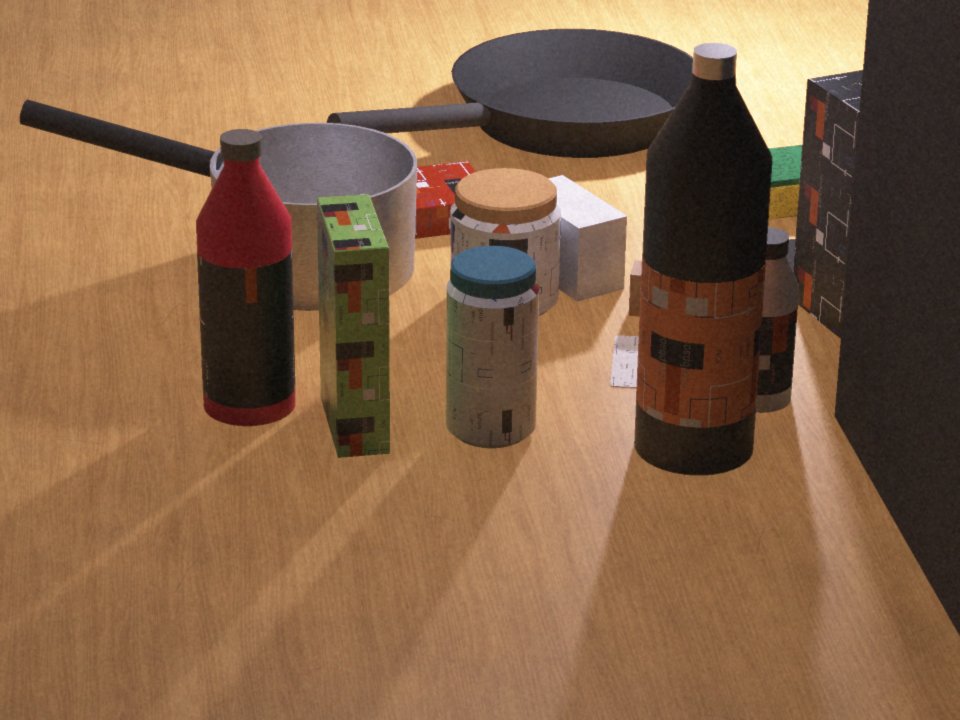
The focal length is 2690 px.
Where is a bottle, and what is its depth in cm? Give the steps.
Pixel: (703, 276)
Edge pixels: (695, 475), (714, 43)
Apparent size = sqrt((714 - 695)**2 + (475 - 43)**2) = 432 px
Real size ~ 31.8 cm
Distance from the camera = focal length * real size / apparent size = 2690 * 31.8 / 432 = 198.0 cm
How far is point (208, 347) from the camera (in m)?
1.987
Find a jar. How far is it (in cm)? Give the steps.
Pixel: (491, 346)
Edge pixels: (492, 246), (492, 447)
Apparent size = 447 - 246 = 201 px
Real size ~ 14.7 cm
Distance from the camera = focal length * real size / apparent size = 2690 * 14.7 / 201 = 196.7 cm
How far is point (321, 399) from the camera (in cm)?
203.8
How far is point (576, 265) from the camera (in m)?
2.182
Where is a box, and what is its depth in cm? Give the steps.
Pixel: (354, 325)
Edge pixels: (352, 195), (357, 455)
Apparent size = sqrt((357 - 352)**2 + (455 - 195)**2) = 260 px
Real size ~ 19.0 cm
Distance from the camera = focal length * real size / apparent size = 2690 * 19.0 / 260 = 196.6 cm
